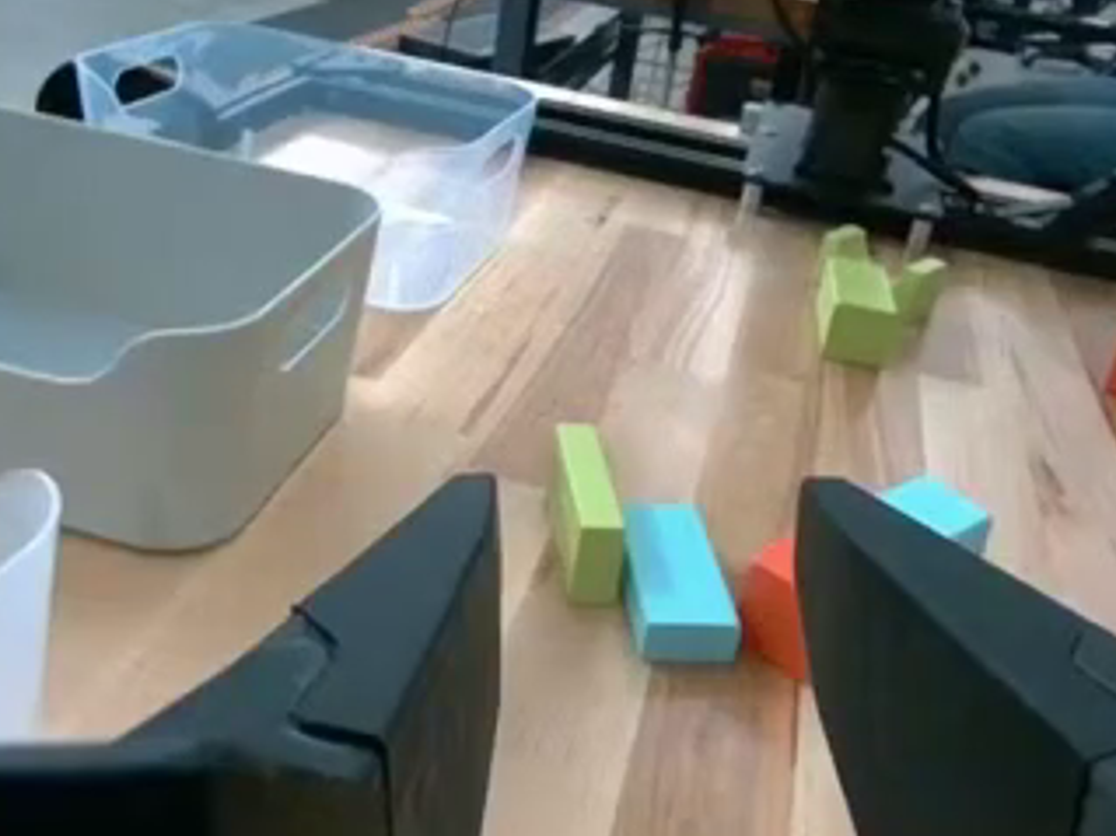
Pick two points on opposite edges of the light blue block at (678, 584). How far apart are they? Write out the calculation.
True size ≈ 3.1 cm
Opposite edges: (627, 584), (725, 584)
Size in pixels = 725 − 627 = 98 px
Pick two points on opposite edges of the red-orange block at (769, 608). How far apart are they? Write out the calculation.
True size ≈ 3.6 cm
Opposite edges: (762, 550), (777, 665)
Size in pixels = √((777 − 762)² + (665 − 550)²) = 116 px
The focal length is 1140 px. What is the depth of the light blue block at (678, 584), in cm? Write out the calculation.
Distance from the camera = focal length × true size / size in pixels = 1140 × 3.1 / 98 = 36.1 cm
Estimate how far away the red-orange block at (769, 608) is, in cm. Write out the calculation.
Distance from the camera = focal length × true size / size in pixels = 1140 × 3.6 / 116 = 35.4 cm
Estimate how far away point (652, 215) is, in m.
0.694
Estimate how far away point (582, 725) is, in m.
0.308
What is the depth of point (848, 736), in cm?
9.1
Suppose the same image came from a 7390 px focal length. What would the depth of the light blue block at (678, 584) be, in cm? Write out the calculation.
Distance from the camera = focal length × true size / size in pixels = 7390 × 3.1 / 98 = 233.8 cm
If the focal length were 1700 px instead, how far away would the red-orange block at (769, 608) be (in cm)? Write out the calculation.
Distance from the camera = focal length × true size / size in pixels = 1700 × 3.6 / 116 = 52.8 cm
